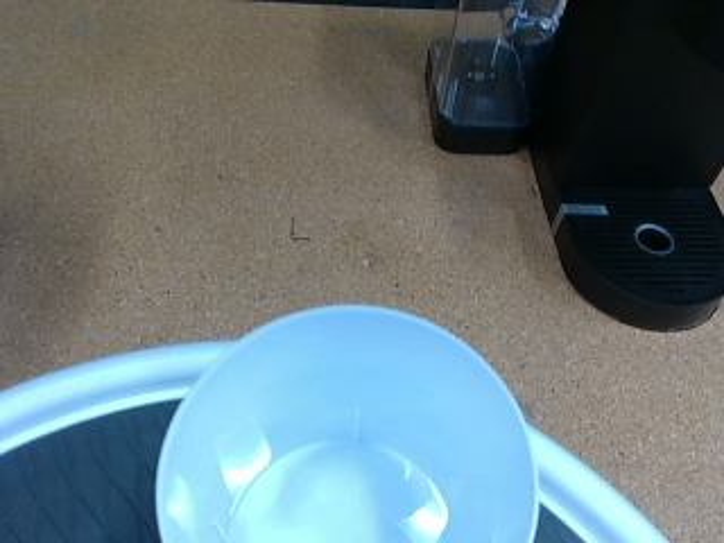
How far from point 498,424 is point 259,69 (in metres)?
0.53

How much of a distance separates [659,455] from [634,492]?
3.0cm

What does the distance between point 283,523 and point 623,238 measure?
0.37 meters

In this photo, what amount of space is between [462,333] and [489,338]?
0.02m

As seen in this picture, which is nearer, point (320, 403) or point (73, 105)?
point (320, 403)

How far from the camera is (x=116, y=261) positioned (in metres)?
0.48

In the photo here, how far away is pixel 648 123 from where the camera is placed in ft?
1.55

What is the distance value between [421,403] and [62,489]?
0.11 metres

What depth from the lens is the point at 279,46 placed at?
64.1 cm

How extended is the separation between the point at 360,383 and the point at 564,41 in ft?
1.30

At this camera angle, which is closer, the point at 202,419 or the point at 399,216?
the point at 202,419

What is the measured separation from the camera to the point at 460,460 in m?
0.17

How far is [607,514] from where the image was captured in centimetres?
20.2

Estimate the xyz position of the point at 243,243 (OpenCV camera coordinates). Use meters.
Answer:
(-0.093, -0.020, 0.493)

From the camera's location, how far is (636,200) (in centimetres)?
51.1

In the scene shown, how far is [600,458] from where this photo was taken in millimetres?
412

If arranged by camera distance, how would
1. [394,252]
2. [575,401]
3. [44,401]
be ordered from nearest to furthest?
[44,401] → [575,401] → [394,252]

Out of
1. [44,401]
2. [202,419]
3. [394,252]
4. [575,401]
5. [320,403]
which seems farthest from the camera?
[394,252]

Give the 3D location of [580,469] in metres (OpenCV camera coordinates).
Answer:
(0.062, 0.059, 0.209)

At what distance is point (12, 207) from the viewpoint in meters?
0.50

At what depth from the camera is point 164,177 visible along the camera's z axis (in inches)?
20.77

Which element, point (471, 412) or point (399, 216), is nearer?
point (471, 412)

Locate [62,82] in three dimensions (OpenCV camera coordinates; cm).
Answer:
(-26.1, -15.8, 58.6)
